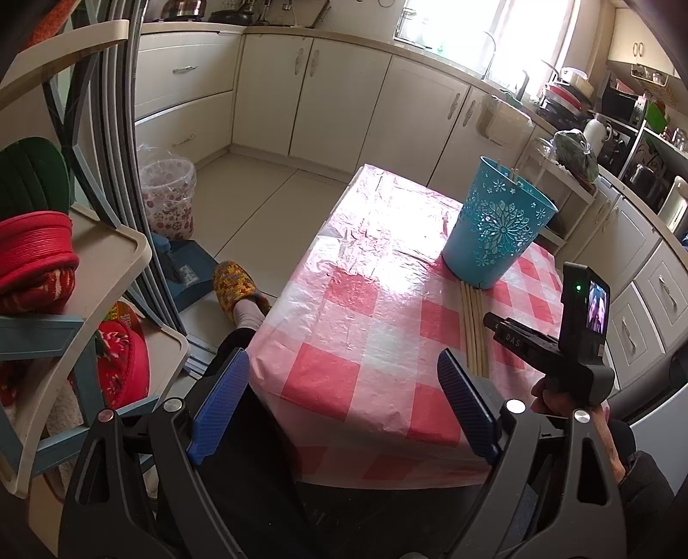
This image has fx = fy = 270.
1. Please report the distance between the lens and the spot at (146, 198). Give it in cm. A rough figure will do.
About 61 centimeters from the camera.
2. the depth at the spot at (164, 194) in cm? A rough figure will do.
Somewhere near 64 centimeters.
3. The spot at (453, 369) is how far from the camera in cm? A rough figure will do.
Close to 10 centimeters.
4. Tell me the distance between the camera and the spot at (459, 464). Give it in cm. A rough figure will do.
I'd estimate 22 centimeters.
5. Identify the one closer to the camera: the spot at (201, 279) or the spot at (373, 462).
That would be the spot at (373, 462).
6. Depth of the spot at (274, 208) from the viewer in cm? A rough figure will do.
Around 109 centimeters.
